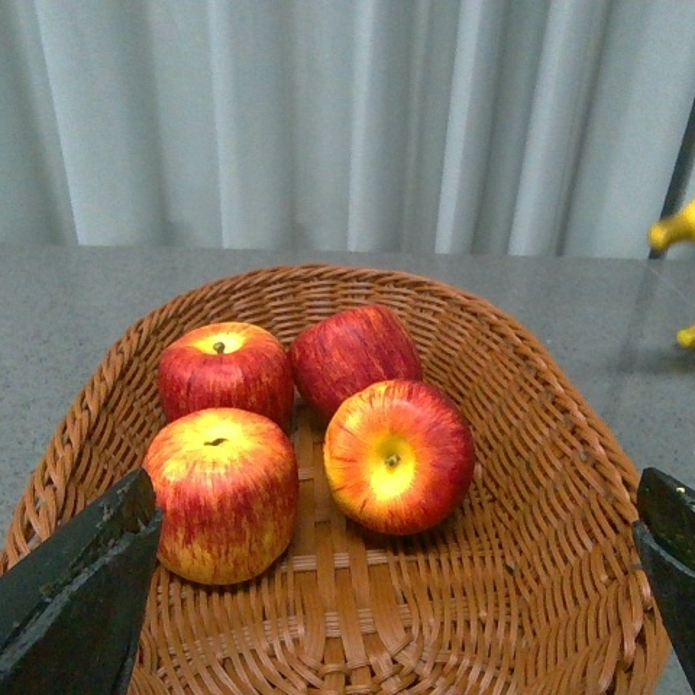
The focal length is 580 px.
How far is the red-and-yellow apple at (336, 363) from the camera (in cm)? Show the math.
Actual size ≈ 6.5 cm
Opposite edges: (296, 381), (408, 333)
Size in pixels = √((408 − 296)² + (381 − 333)²) = 122 px
Depth = focal length × actual size ÷ size in pixels = 580 × 6.5 ÷ 122 = 30.9 cm
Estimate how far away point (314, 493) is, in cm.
30.1
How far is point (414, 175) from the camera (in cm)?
64.1
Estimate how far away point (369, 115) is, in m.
0.579
